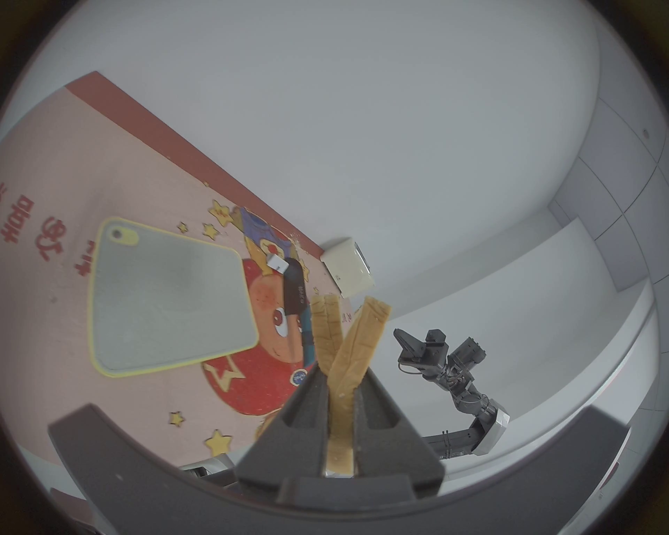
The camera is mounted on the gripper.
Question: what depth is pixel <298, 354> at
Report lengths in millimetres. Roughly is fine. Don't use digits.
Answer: Three hundred twenty-six millimetres

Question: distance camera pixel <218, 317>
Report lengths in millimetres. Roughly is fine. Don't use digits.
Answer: Two hundred five millimetres

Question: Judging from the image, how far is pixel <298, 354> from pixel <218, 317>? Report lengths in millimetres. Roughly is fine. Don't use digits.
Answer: One hundred seventy-eight millimetres

